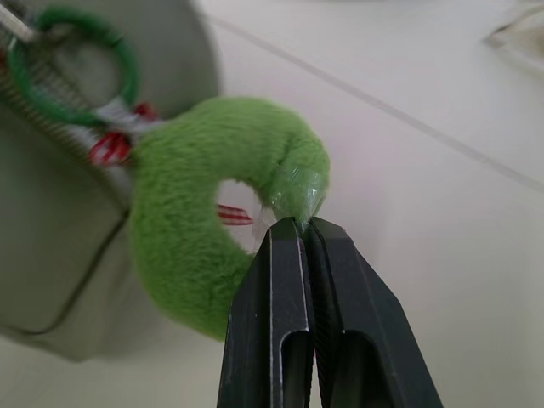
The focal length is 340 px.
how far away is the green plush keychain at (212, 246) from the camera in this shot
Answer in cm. 9.4 centimetres.
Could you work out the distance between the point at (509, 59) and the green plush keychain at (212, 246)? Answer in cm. 33.3 centimetres or so.
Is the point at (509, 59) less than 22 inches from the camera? Yep
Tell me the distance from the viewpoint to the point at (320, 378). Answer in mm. Its depth is about 67 millimetres.
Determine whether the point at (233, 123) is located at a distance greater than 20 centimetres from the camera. Nope
